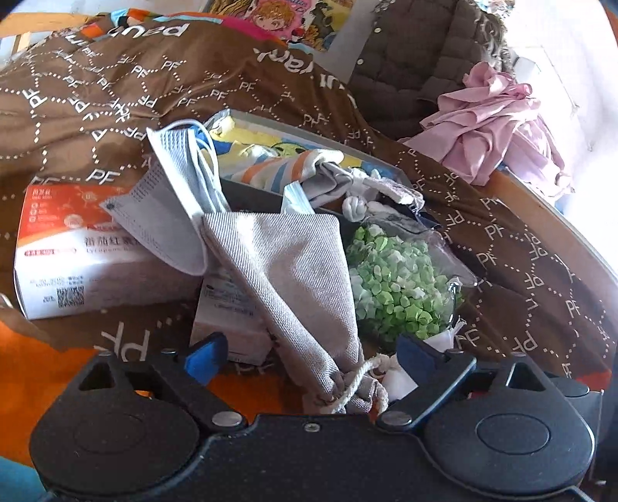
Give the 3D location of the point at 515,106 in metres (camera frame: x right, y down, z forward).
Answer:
(0.504, -0.398, 0.504)

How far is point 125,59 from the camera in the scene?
36.2 centimetres

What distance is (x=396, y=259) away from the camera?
268 mm

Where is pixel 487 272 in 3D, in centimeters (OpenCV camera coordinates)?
(24.1, 0.8, 34.8)

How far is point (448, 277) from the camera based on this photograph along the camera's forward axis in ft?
0.923

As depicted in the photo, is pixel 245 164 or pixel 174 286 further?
pixel 245 164

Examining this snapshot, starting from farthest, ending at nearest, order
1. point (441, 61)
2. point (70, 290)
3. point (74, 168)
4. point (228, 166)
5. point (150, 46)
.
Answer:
point (441, 61)
point (150, 46)
point (228, 166)
point (74, 168)
point (70, 290)

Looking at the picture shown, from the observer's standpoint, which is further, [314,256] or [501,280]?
[501,280]

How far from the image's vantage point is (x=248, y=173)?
1.030 feet

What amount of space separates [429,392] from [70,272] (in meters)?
0.170

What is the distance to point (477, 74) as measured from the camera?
20.53 inches

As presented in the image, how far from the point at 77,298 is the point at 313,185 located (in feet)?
0.828

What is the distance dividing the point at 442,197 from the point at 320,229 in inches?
14.25

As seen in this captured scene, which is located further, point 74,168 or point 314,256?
point 74,168

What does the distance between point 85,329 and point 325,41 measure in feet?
4.066

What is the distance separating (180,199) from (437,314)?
219 mm

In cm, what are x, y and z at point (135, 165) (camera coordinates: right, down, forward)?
(-20.9, -11.9, 27.8)

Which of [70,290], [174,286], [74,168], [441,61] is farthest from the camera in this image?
[441,61]

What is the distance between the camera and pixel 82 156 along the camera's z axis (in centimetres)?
22.2

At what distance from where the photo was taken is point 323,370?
0.481 ft

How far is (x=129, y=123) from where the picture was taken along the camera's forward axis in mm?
322

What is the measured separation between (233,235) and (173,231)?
0.036 meters

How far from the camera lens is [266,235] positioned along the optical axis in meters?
0.178
